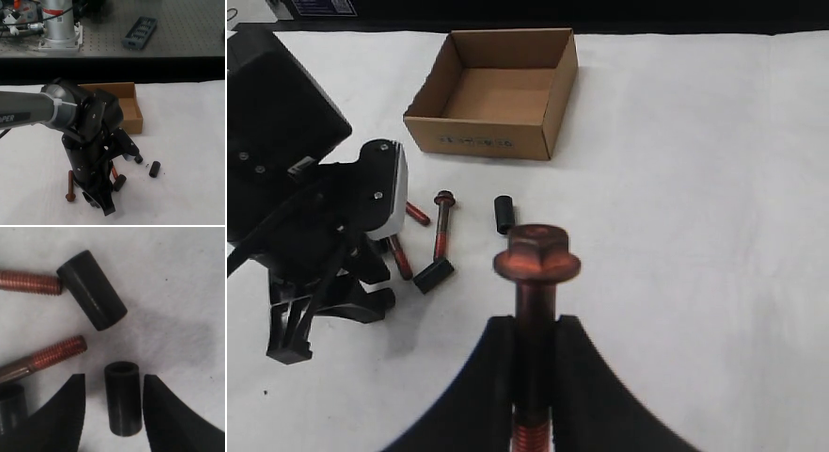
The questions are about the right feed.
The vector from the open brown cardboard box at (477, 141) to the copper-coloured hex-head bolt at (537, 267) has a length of 38.4 cm.
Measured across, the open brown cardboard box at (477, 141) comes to 16.7 cm.
